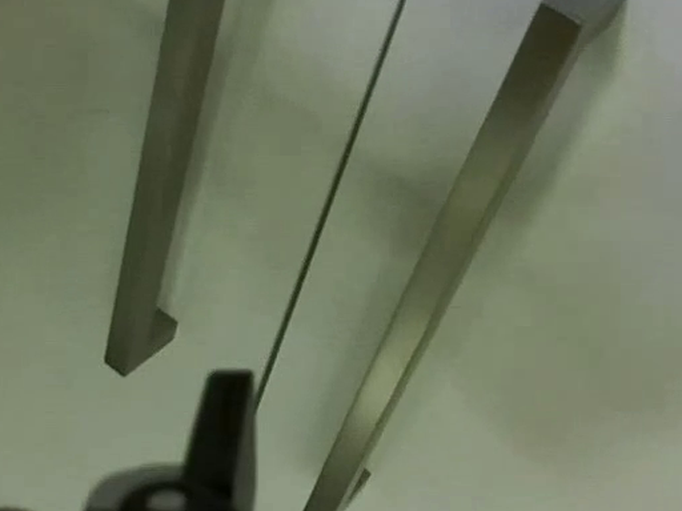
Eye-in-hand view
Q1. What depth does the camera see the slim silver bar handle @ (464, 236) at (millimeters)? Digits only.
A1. 283

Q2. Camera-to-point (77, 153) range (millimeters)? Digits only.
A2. 420

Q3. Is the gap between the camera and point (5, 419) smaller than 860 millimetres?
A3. yes

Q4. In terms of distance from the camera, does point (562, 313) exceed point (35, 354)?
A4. no

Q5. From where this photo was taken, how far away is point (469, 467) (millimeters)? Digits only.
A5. 379

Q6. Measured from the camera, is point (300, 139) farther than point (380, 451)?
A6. no

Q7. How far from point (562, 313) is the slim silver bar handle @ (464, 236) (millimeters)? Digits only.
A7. 55

